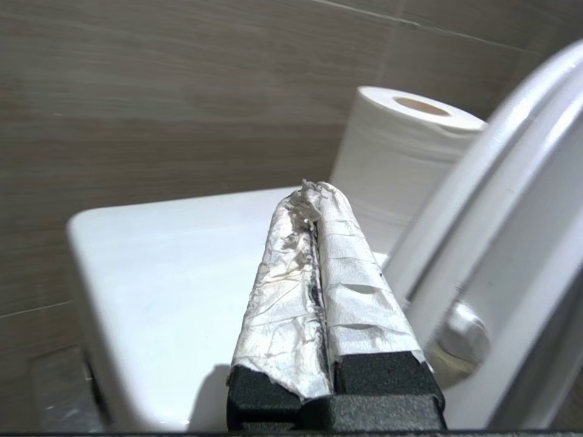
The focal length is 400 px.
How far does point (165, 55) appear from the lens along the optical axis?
0.34 m

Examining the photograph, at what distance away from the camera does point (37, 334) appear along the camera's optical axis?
0.41 meters

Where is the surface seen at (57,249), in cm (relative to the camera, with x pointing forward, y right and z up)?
(36.6, -22.1, -2.9)

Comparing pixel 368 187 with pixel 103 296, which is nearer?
pixel 103 296

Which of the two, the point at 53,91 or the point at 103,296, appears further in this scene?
the point at 53,91

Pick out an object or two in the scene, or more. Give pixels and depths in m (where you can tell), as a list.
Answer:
- paper roll (399, 157): 0.258 m
- tank (174, 266)

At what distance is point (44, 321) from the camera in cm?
40.3

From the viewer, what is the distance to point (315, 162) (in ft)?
1.65

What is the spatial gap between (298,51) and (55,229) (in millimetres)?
293

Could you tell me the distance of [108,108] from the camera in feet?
1.08

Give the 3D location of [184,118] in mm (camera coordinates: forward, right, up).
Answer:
(374, -102, 96)

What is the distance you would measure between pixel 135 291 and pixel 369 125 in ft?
0.58

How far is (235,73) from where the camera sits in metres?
0.38

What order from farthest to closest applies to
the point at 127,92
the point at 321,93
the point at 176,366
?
1. the point at 321,93
2. the point at 127,92
3. the point at 176,366

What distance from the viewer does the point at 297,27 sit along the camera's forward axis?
0.39 metres

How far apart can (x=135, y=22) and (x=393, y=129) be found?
0.22 metres

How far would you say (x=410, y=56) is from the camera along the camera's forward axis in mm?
503
